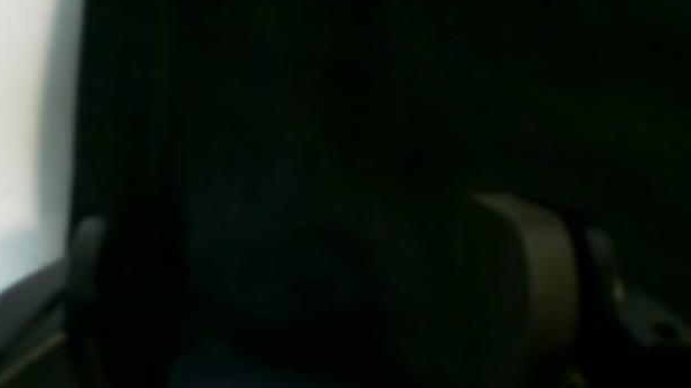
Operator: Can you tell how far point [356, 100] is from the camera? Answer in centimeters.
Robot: 13 cm
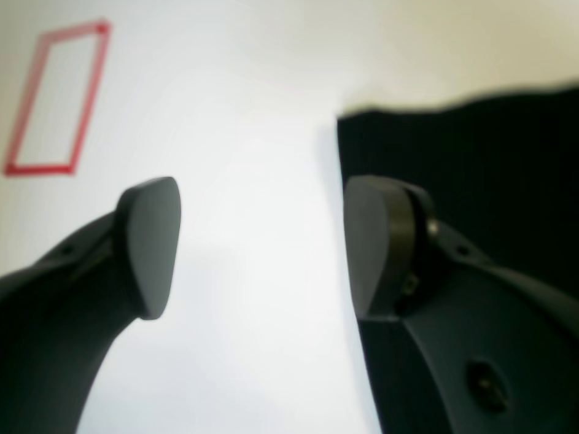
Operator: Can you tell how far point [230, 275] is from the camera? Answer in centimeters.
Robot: 22 cm
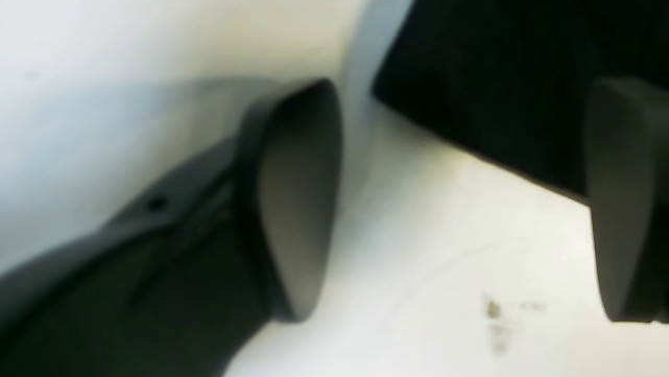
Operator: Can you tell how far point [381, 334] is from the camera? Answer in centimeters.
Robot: 12 cm
